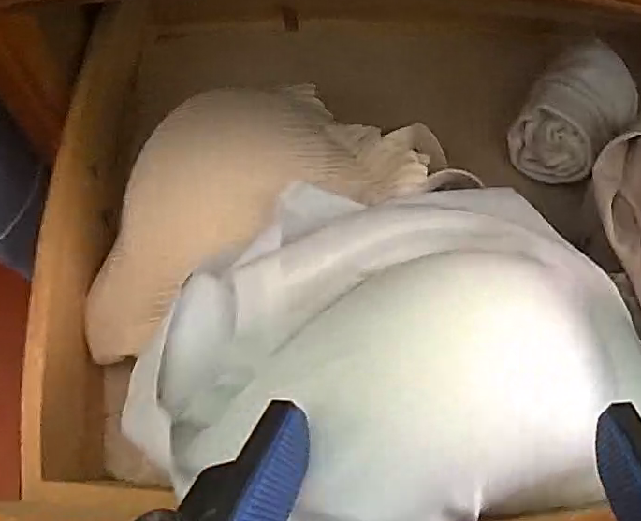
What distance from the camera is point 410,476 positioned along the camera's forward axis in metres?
0.122

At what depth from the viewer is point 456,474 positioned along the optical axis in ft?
0.405

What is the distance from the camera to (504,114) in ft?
1.055

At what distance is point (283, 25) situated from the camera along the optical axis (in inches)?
13.49

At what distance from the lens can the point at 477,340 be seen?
0.457 ft

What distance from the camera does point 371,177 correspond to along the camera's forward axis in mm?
231

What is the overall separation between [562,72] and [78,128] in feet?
0.816

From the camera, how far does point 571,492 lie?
0.454 feet

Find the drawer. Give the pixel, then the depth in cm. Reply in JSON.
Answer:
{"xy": [58, 357], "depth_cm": 22.5}

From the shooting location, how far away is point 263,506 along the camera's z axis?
9.0 centimetres

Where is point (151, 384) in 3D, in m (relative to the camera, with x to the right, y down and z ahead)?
(-0.055, 0.039, 0.176)

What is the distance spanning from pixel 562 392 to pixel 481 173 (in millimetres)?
193

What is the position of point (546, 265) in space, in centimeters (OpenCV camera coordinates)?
(7.0, 0.2, 16.9)

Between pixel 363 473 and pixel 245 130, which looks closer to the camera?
pixel 363 473

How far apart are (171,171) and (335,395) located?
13.9 cm

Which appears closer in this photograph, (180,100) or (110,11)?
(110,11)

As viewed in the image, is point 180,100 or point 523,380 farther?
point 180,100
